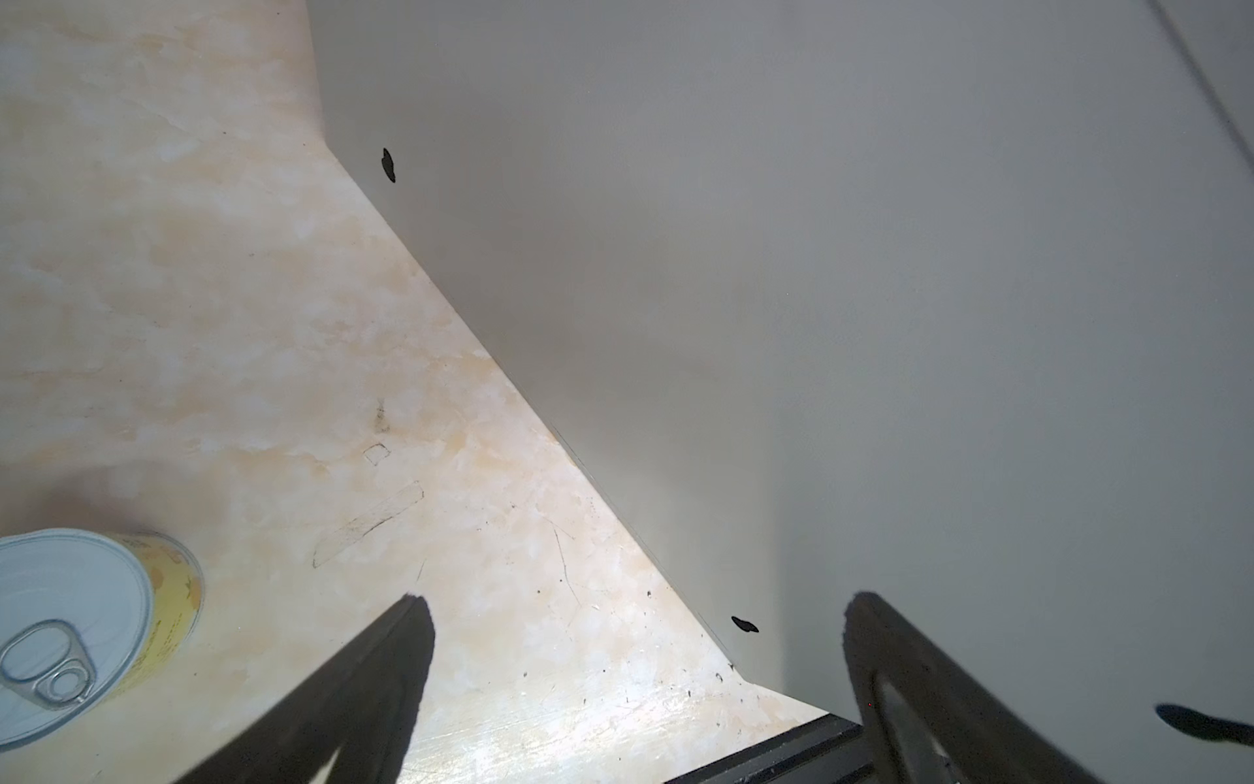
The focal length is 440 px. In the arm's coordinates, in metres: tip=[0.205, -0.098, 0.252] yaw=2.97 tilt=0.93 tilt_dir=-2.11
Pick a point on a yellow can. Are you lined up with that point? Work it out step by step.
Yellow can: at (176, 578)
Where the gripper would land if lowered vertically: (472, 582)
Error right in the picture: about -0.142 m
Error up in the picture: about 0.007 m
Picture right, in the arm's axes = (cos(yaw), sin(yaw)) = (cos(2.97), sin(2.97)) = (-0.985, 0.171)
Picture up, in the arm's axes = (-sin(yaw), cos(yaw)) = (-0.171, -0.985)
Move = error right * picture right + error up * picture up = -0.142 * (-0.985, 0.171) + 0.007 * (-0.171, -0.985) = (0.139, -0.031) m
Goal = tip + move = (0.205, -0.098) + (0.139, -0.031) = (0.344, -0.129) m
Length of the move = sqrt(0.139^2 + (-0.031)^2) = 0.142 m
Lined up (within 0.02 m)? 0.142 >= 0.02, so no
